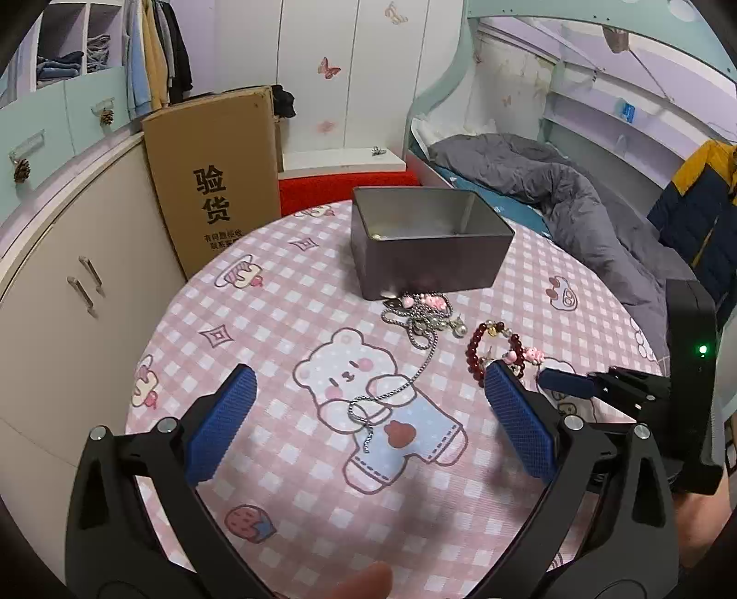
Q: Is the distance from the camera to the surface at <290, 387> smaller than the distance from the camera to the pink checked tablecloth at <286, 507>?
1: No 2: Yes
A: 1
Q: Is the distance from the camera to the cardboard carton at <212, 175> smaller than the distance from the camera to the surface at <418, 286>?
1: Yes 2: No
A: 2
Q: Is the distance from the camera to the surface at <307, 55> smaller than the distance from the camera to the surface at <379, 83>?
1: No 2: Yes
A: 2
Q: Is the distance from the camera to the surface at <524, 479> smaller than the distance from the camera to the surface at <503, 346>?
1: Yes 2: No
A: 1
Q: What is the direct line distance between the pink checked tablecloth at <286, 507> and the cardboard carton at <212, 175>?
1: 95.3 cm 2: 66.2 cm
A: 1
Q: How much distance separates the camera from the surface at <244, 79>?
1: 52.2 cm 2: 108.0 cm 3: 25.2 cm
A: 2
